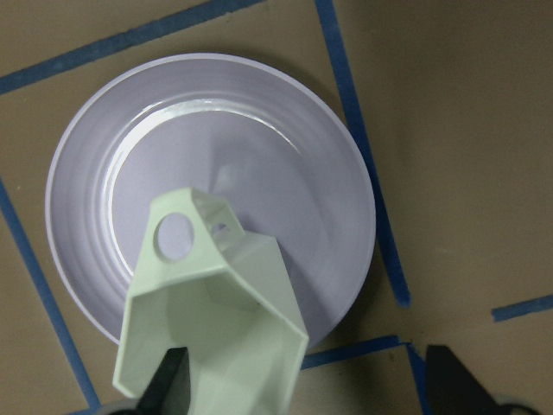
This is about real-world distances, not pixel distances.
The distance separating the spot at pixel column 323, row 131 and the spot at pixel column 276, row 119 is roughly 3.1 cm.
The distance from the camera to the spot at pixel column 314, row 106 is 23.5 cm.
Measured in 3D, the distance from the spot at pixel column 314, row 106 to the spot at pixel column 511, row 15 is 13.1 cm.
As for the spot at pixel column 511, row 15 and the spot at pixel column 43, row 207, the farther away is the spot at pixel column 43, row 207.
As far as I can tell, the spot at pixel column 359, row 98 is 25.1 cm from the camera.
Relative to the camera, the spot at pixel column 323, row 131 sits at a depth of 24.1 cm.
